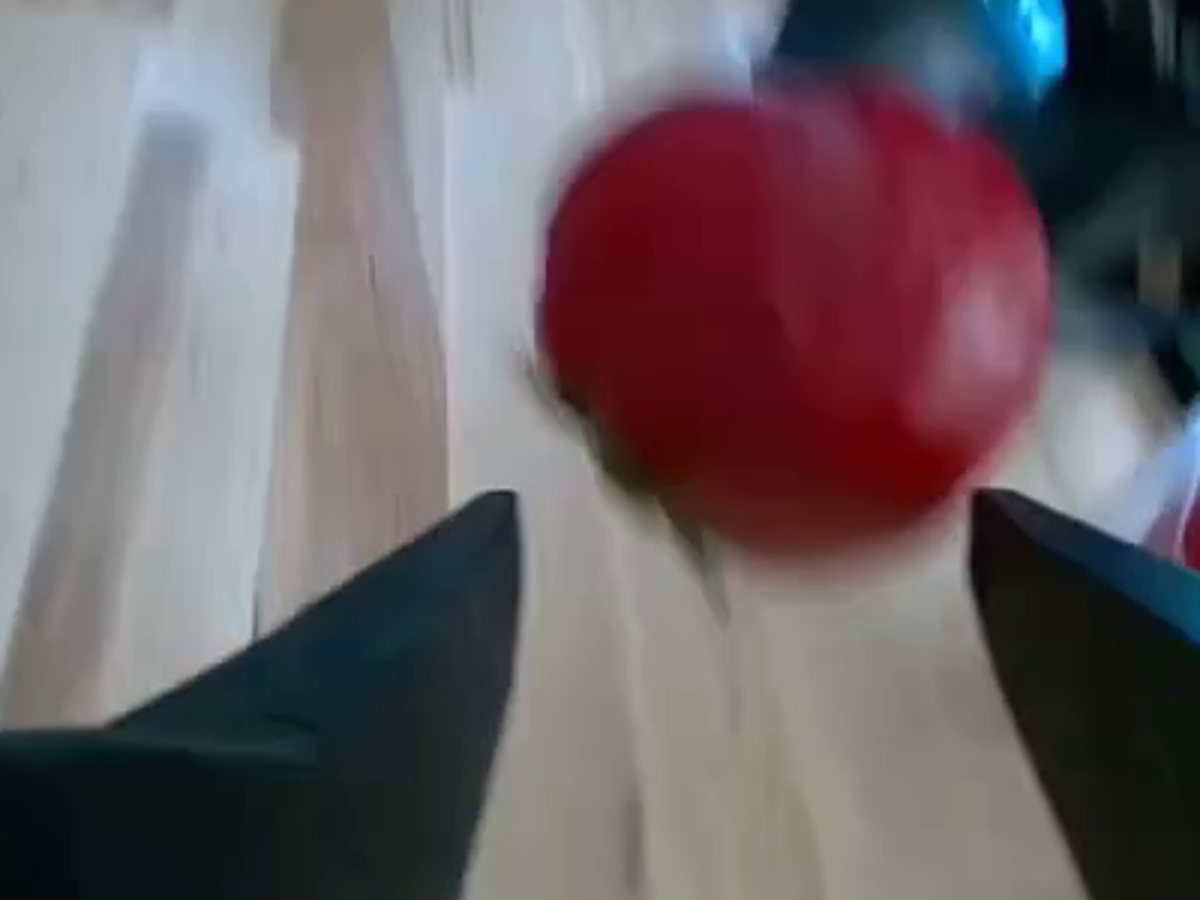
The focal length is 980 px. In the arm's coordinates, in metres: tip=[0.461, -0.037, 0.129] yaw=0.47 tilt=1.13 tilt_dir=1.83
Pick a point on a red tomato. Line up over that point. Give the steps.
Red tomato: pixel (796, 289)
Where the gripper would land: (765, 533)
Gap right in the picture ~ -0.010 m (measured in the arm's xy plane; from this camera angle, the point appears right of the landing spot)
Gap up in the picture ~ 0.012 m
Picture right, in the arm's axes = (cos(yaw), sin(yaw)) = (cos(0.47), sin(0.47)) = (0.892, 0.453)
Picture up, in the arm's axes = (-sin(yaw), cos(yaw)) = (-0.453, 0.892)
Move = gap right * picture right + gap up * picture up = -0.010 * (0.892, 0.453) + 0.012 * (-0.453, 0.892) = (-0.014, 0.006) m
New position = tip + move = (0.461, -0.037) + (-0.014, 0.006) = (0.447, -0.031) m
Length of the move = sqrt((-0.014)**2 + 0.006**2) = 0.015 m
Lined up before moving (within 0.02 m)? 0.015 < 0.02, so yes
